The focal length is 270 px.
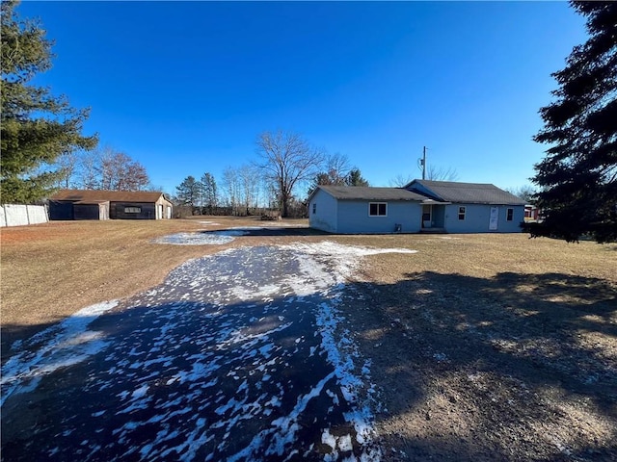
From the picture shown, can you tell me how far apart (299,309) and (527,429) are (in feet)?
10.8

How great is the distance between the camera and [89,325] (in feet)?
13.9

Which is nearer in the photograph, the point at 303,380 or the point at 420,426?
the point at 420,426

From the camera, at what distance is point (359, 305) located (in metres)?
4.98

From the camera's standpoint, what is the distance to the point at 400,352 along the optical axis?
3.36 m

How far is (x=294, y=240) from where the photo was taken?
14672mm

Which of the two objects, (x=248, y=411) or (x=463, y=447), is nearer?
(x=463, y=447)

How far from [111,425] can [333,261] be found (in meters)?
7.09

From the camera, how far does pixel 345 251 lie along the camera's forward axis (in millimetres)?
10875

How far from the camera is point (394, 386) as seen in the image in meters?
2.72

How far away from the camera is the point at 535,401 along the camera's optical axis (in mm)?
2461

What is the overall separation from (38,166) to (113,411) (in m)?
9.70

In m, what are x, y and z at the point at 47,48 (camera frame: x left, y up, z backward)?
(8.35, 5.85, -8.77)

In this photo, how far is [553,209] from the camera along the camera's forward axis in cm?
671

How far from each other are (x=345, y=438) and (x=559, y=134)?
824 cm

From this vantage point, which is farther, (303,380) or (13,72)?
(13,72)

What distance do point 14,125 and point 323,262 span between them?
353 inches

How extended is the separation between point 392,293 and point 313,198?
1807 cm

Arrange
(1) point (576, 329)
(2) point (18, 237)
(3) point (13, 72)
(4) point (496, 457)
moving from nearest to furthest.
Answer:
(4) point (496, 457) < (1) point (576, 329) < (3) point (13, 72) < (2) point (18, 237)

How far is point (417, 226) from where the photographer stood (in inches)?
770

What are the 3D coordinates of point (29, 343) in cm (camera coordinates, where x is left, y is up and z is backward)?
(377, -152, -370)

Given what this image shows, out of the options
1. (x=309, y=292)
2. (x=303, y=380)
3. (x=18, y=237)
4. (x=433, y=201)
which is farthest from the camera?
(x=433, y=201)

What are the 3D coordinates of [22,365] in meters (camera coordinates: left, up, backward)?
(3.33, -1.57, -3.20)
